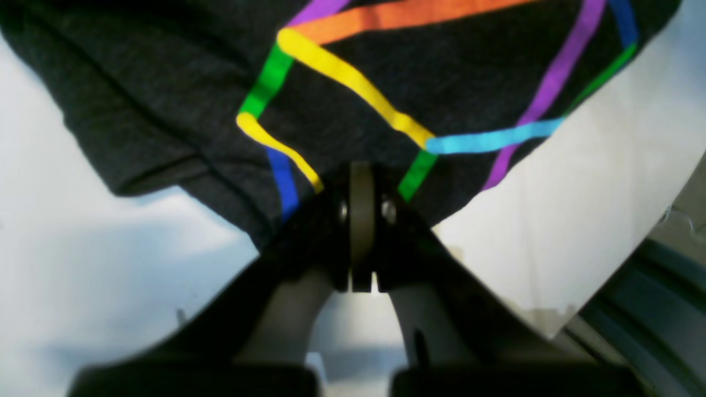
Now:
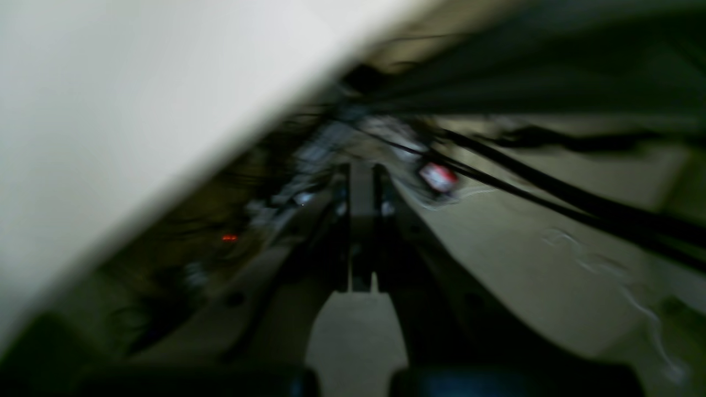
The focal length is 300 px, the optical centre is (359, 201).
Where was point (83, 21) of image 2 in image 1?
out of view
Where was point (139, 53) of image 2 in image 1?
out of view
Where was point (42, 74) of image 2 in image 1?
out of view
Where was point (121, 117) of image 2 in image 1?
out of view
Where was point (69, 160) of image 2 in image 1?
out of view
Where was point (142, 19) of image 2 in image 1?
out of view
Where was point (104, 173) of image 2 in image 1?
out of view
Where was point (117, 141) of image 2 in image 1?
out of view
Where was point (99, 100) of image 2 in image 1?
out of view
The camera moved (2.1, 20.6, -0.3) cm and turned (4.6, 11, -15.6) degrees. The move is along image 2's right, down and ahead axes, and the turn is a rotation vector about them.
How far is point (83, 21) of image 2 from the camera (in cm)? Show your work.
Match in image 1: out of view, so can't triangulate
Estimated depth ≈ 12.6 cm
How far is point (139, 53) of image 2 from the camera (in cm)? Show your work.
Match in image 1: out of view, so can't triangulate
Estimated depth ≈ 13.3 cm
